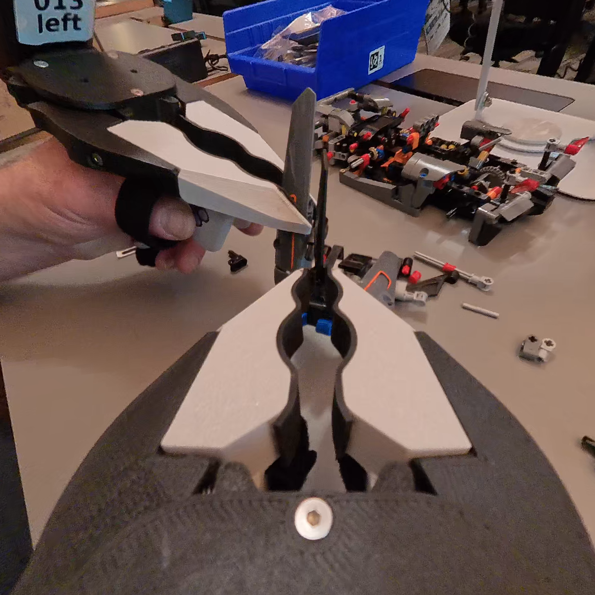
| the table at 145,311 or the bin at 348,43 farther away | The bin. |
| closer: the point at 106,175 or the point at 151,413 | The point at 151,413. |
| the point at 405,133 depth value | 0.34 m. |
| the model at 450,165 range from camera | 0.25 m. |
